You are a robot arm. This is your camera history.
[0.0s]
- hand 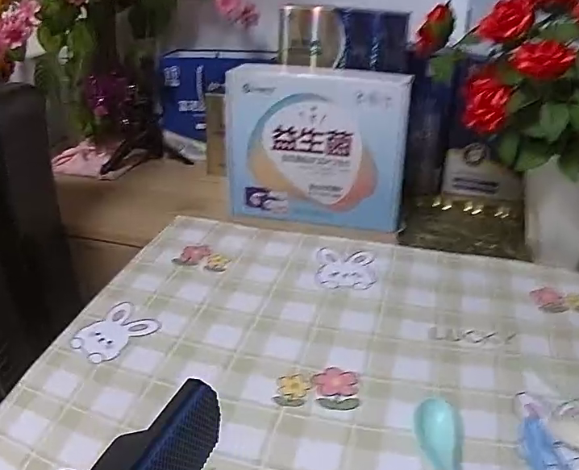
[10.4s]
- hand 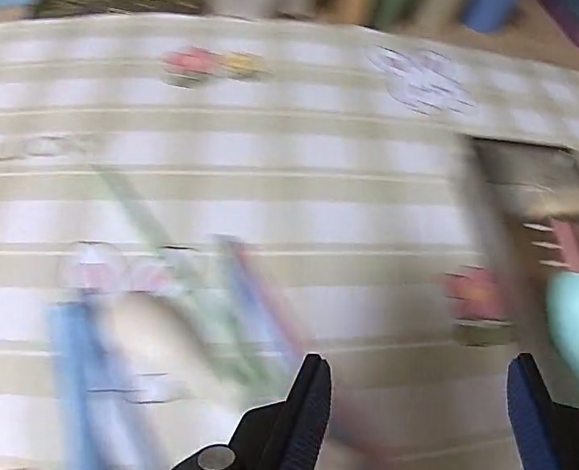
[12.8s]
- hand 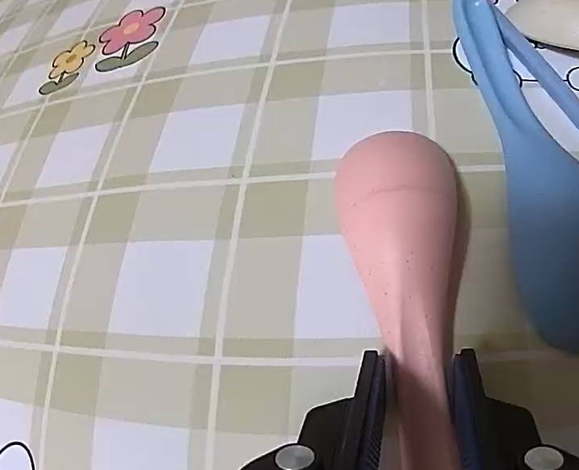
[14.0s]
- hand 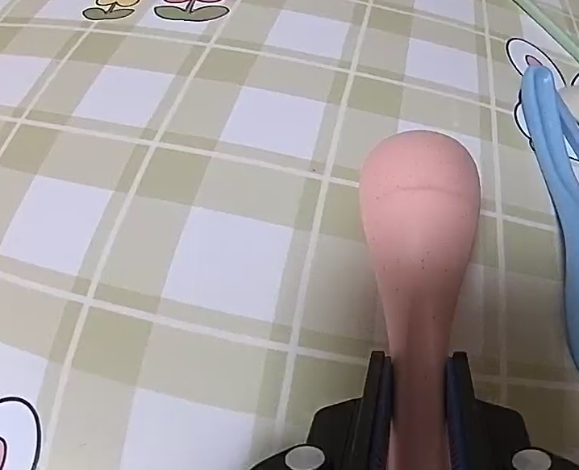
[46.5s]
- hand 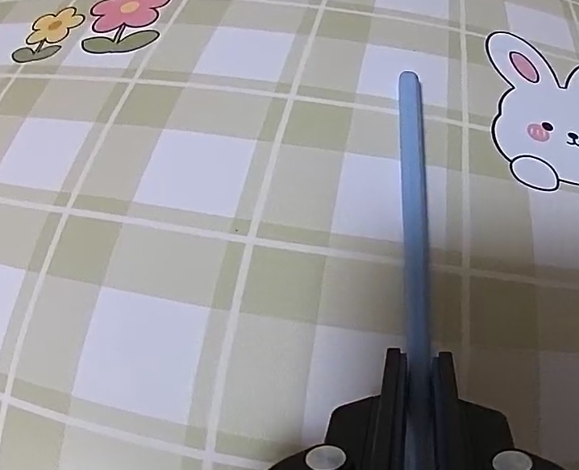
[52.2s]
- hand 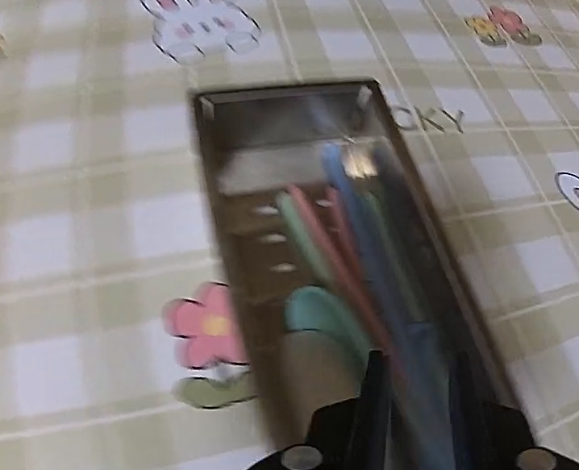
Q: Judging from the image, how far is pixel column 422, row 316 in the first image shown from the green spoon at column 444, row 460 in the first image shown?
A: 7.9 inches
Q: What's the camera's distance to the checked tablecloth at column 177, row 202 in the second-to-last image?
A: 6.2 inches
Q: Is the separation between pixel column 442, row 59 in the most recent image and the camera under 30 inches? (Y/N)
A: Y
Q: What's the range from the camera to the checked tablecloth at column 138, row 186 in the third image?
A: 7.4 inches
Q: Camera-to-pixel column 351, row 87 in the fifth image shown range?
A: 7.2 inches
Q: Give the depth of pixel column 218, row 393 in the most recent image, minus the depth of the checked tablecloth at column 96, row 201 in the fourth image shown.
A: 1.3 inches
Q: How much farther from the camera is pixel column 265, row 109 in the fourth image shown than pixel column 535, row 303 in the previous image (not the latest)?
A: 2.2 inches
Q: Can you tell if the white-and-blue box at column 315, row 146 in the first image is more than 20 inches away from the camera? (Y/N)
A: Y
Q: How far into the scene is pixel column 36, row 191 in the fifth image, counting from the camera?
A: 6.4 inches
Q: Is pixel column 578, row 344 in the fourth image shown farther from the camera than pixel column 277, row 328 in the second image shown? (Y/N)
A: N
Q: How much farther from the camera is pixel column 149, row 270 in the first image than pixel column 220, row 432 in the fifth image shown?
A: 19.7 inches
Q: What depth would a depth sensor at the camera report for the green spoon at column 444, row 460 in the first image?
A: 14.0 inches
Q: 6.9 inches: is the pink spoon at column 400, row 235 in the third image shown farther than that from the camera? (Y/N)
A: N
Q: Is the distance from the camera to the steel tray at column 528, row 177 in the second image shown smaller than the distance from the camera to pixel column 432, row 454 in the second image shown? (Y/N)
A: N
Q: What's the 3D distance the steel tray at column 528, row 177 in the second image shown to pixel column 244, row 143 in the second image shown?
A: 7.9 inches
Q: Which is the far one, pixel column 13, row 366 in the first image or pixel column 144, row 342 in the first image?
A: pixel column 13, row 366 in the first image
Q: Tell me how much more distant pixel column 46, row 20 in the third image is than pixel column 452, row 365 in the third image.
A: 7.1 inches
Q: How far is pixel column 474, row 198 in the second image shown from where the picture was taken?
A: 11.9 inches
